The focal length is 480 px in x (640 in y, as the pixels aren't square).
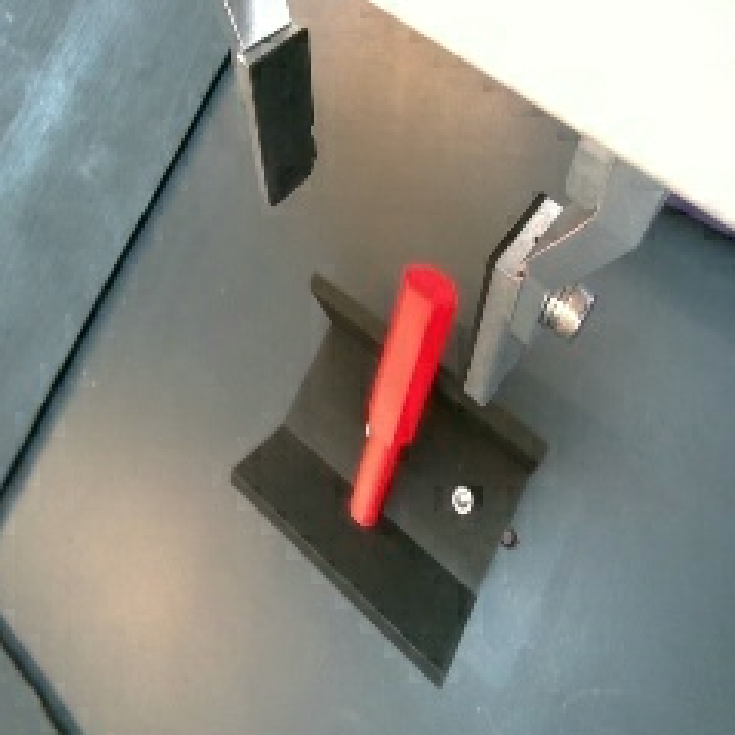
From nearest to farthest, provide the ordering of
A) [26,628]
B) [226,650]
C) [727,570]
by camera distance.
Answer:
[727,570]
[226,650]
[26,628]

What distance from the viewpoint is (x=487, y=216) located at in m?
0.267

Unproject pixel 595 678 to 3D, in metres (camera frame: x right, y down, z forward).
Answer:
(0.102, 0.105, 0.218)

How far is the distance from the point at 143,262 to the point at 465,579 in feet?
0.808

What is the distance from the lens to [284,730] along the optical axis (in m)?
0.240

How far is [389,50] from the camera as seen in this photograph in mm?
300

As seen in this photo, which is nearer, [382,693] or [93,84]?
[382,693]

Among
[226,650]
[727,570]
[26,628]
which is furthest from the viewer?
[26,628]

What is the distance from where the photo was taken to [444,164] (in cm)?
27.8

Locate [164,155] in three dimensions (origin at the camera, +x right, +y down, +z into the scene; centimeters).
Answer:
(-13.4, -10.5, 31.0)

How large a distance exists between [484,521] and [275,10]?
18.4 centimetres

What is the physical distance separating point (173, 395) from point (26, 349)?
0.320 ft

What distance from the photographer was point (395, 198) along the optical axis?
281 mm

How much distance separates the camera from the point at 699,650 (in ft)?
0.695

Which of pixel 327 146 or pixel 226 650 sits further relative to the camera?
pixel 327 146

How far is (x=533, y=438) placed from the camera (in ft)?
0.641

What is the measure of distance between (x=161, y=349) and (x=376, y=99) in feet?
0.582

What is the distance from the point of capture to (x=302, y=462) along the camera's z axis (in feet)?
0.814

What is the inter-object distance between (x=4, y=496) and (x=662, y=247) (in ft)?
1.321

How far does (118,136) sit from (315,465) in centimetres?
20.4

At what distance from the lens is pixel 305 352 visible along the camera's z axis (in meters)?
0.275

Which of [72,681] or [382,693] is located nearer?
[382,693]

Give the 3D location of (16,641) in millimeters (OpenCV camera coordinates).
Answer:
(-211, 124, 280)
